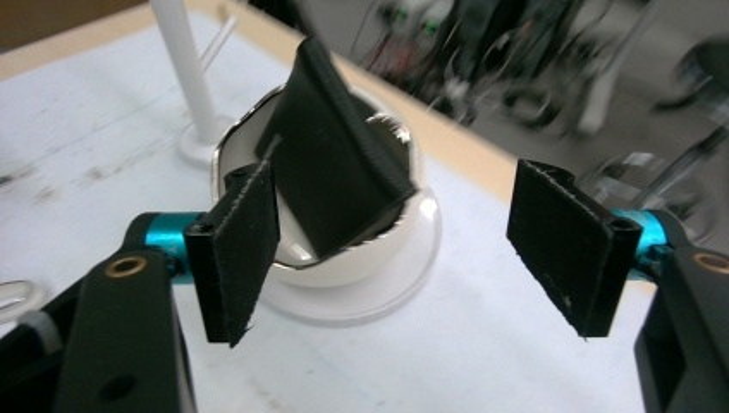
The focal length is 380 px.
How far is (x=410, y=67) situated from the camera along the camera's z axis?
5.182 ft

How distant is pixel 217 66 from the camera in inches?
16.80

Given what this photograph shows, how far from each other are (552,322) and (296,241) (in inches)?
7.66

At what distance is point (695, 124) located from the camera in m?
1.460

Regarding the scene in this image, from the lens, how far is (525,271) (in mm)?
296

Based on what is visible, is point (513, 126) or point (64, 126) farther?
point (513, 126)

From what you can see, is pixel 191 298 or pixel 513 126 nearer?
pixel 191 298

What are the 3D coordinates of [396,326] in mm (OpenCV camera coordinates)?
(23, 85, 264)

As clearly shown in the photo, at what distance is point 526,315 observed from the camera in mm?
274

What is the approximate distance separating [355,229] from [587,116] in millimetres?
1432

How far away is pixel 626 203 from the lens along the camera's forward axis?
110.0 cm

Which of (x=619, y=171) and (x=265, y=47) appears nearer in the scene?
(x=265, y=47)

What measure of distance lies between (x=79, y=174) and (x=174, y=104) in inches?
4.39

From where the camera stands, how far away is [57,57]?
0.435m

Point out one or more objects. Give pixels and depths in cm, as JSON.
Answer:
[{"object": "pouch", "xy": [339, 172], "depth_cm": 20.3}]

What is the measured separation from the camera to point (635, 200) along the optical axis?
1.080 meters

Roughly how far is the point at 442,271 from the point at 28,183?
35.3cm

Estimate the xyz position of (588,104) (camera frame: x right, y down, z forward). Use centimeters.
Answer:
(83.5, -37.8, 137.9)
